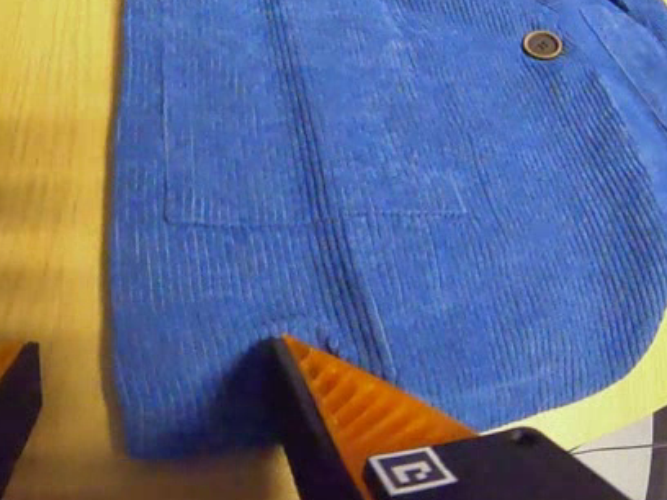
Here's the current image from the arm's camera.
Do you think pixel x=82, y=340 or pixel x=159, y=108 is closer to the camera? Answer: pixel x=82, y=340
Find the depth of the blue corduroy jacket located at x=353, y=111. I need it in millimetres. Number only. Answer: 217
depth of pixel x=367, y=167
I need it in millimetres. Number only. Answer: 206
So how far away from us is pixel x=324, y=182 in this picture? I need it in millimetres. Number only. Answer: 198
Is pixel x=290, y=415 in front of pixel x=438, y=196, as seen from the camera? Answer: yes
Compute the depth of pixel x=10, y=170 in camera coordinates. I need it in millimetres. Number only. Answer: 167
Calculate the distance from pixel x=159, y=108 to the blue corduroy jacket located at x=353, y=111. I need it in millimetres. Number only. Answer: 83
